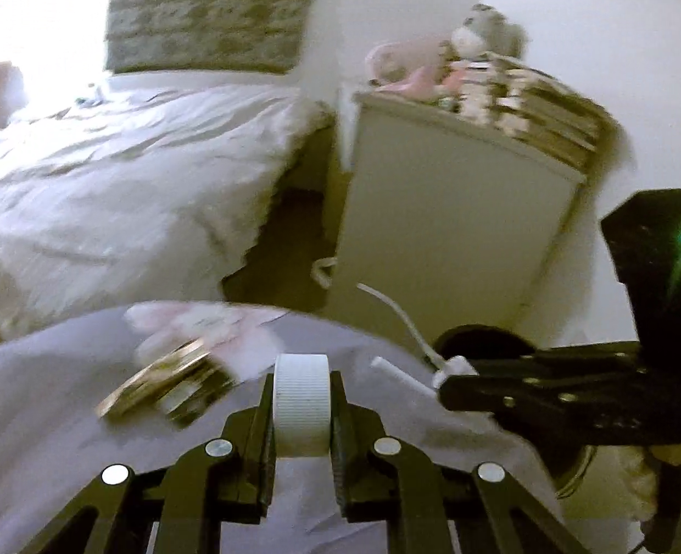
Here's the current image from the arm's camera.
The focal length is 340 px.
Query: Can you tell me which is farther away, the worktop at [35, 455] or point [353, 32]?
Result: point [353, 32]
Query: What's the depth of the point at [171, 386] in this frame (centimetres)?
Result: 22.6
Query: Could you tell me how far apart point [119, 290] and the point at [171, 386] really are (centimetres)?
Result: 23.9
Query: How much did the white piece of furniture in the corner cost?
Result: The photo can't show what it cost.
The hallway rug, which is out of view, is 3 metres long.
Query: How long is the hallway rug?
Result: The hallway rug is 3 metres long.
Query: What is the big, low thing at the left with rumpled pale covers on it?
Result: A bed
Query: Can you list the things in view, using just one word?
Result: Bedroom
